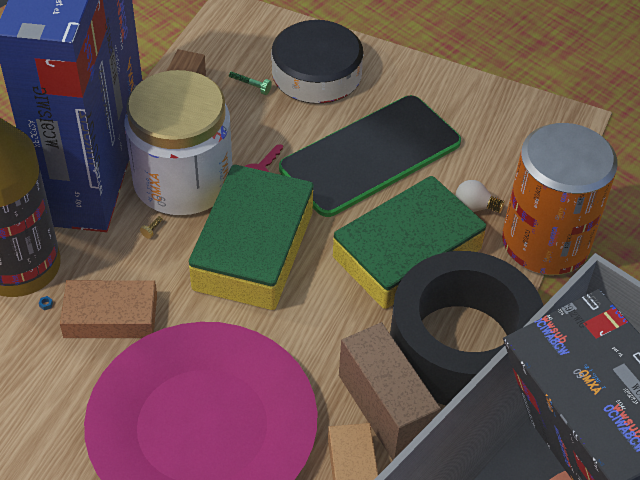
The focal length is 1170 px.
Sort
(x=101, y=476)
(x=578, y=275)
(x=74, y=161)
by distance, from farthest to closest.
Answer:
(x=74, y=161)
(x=101, y=476)
(x=578, y=275)

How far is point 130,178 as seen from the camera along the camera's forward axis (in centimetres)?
101.8

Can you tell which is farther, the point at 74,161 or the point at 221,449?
the point at 74,161

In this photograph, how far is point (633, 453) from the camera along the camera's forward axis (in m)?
0.601

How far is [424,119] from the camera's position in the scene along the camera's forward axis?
3.480 ft

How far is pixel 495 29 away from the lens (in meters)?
1.157

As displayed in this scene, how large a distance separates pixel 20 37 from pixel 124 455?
1.000ft

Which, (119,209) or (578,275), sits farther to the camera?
(119,209)

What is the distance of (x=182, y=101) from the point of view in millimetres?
943

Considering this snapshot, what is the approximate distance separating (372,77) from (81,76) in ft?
1.125

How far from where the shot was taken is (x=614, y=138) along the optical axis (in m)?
1.066

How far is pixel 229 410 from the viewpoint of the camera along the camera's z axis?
86.9 cm

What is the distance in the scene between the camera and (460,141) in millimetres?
1046

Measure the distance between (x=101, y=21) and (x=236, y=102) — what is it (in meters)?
0.216

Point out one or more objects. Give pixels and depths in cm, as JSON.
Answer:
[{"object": "box", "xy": [386, 387], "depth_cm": 83.1}, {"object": "jar", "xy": [178, 141], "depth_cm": 92.1}]

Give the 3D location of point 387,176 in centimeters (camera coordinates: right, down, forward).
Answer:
(5.9, -5.5, 101.5)

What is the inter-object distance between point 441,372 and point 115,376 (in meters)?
0.243

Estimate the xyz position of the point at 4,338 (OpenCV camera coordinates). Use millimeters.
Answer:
(-246, 77, 909)
